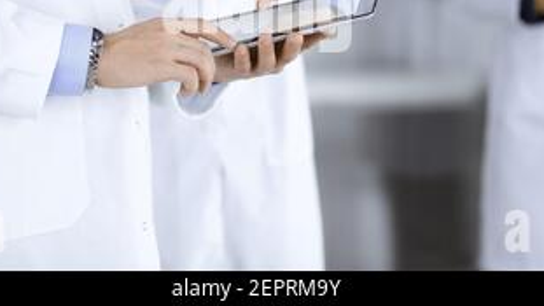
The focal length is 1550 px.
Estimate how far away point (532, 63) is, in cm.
273.3
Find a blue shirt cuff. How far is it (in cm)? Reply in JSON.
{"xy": [72, 62], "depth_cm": 180.8}
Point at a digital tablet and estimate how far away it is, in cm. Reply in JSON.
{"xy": [301, 16], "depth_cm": 190.4}
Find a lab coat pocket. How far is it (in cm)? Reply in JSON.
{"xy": [4, 172], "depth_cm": 185.9}
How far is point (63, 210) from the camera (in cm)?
188.2
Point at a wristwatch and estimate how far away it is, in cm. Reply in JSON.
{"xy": [95, 58], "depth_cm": 181.7}
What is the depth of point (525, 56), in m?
2.745
